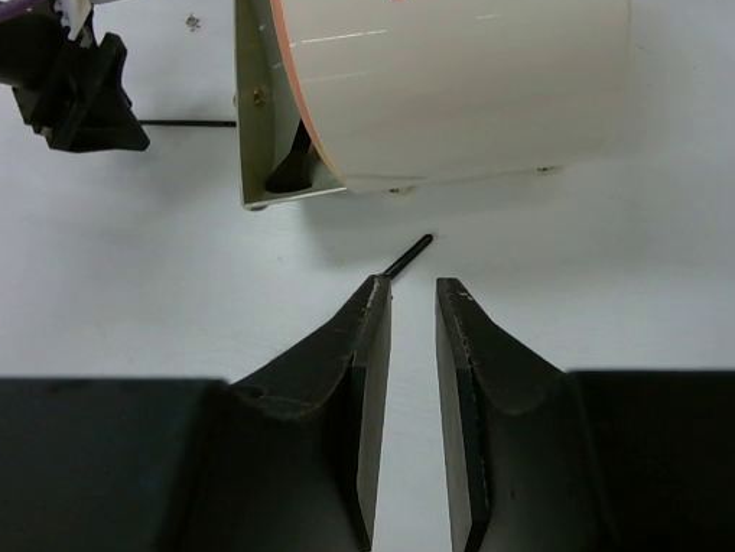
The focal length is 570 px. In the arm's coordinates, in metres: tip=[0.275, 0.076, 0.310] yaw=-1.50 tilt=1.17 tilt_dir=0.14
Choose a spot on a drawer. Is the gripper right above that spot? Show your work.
Drawer: pixel (253, 81)
Going straight down, the gripper lands at: (476, 355)
Offset right in the picture ≈ -0.168 m
Offset up in the picture ≈ 0.211 m
Picture right, in the arm's axes = (cos(yaw), sin(yaw)) = (cos(-1.50), sin(-1.50)) = (0.071, -0.997)
Picture up, in the arm's axes = (-sin(yaw), cos(yaw)) = (0.997, 0.071)
Move = offset right × picture right + offset up × picture up = -0.168 × (0.071, -0.997) + 0.211 × (0.997, 0.071) = (0.198, 0.182) m
Goal = tip + move = (0.275, 0.076) + (0.198, 0.182) = (0.473, 0.258) m
Distance to move = √(0.198² + 0.182²) = 0.269 m
Lined up (within 0.02 m)? 0.269 ≥ 0.02, so no
